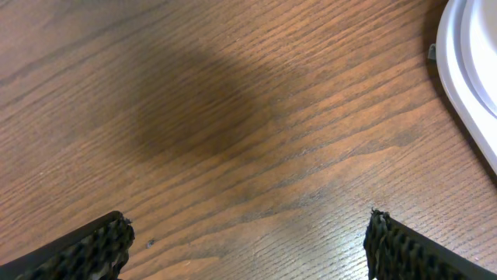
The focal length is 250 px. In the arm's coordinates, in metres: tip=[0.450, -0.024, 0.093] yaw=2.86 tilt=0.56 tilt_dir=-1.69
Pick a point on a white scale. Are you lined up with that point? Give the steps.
White scale: pixel (467, 35)
Going straight down, the gripper lands at: (261, 196)
Gap right in the picture ≈ 0.133 m
Gap up in the picture ≈ 0.108 m
Picture right, in the arm's axes = (cos(yaw), sin(yaw)) = (cos(2.86), sin(2.86)) = (-0.961, 0.278)
Picture up, in the arm's axes = (-sin(yaw), cos(yaw)) = (-0.278, -0.961)
Move = gap right * picture right + gap up * picture up = 0.133 * (-0.961, 0.278) + 0.108 * (-0.278, -0.961) = (-0.158, -0.067) m
New position = tip + move = (0.450, -0.024) + (-0.158, -0.067) = (0.292, -0.091) m
Distance to move = sqrt((-0.158)^2 + (-0.067)^2) = 0.172 m
Lined up (within 0.02 m)? 0.172 >= 0.02, so no
